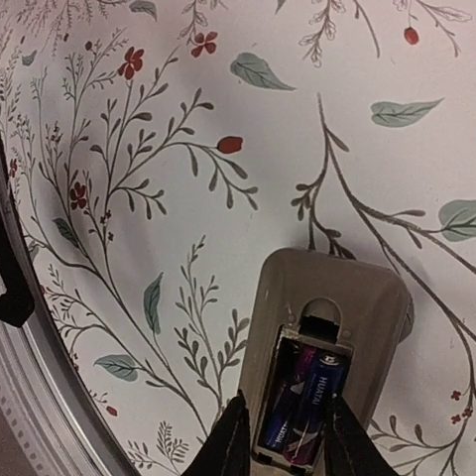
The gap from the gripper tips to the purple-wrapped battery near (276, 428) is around 1.7 cm.
